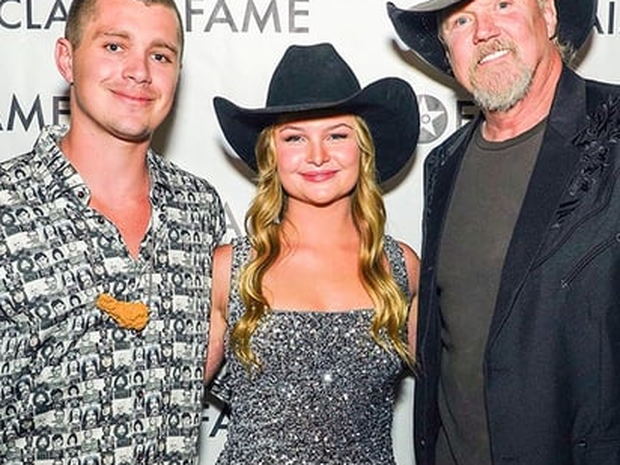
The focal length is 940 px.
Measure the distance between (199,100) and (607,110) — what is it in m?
1.23

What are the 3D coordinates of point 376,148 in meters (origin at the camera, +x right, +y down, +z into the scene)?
(0.17, -0.21, 2.39)

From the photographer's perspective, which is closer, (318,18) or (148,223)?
(148,223)

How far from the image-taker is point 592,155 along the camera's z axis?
6.21 ft

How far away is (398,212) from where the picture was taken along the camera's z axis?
275 centimetres

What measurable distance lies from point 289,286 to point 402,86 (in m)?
0.55

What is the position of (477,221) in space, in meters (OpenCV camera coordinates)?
(0.37, -0.02, 2.08)

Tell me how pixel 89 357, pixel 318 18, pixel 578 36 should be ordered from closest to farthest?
pixel 89 357, pixel 578 36, pixel 318 18

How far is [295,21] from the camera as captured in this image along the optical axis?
8.87ft

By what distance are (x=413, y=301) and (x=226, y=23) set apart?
99cm

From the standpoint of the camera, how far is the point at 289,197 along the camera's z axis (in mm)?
2302

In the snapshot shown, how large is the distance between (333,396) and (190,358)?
335mm

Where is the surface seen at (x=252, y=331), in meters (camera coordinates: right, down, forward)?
(-0.13, 0.23, 2.13)

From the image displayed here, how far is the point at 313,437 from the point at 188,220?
0.56 meters

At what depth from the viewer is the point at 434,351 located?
2125 millimetres

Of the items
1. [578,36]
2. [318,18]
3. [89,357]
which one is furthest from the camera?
[318,18]

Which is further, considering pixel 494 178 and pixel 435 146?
pixel 435 146

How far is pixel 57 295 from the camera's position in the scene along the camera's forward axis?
1.87 metres

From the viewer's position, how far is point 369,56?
8.89 ft

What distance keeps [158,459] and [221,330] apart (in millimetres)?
390

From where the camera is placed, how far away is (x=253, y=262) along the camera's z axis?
7.26 feet

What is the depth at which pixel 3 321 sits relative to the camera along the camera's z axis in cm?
186

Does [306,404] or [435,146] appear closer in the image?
[306,404]
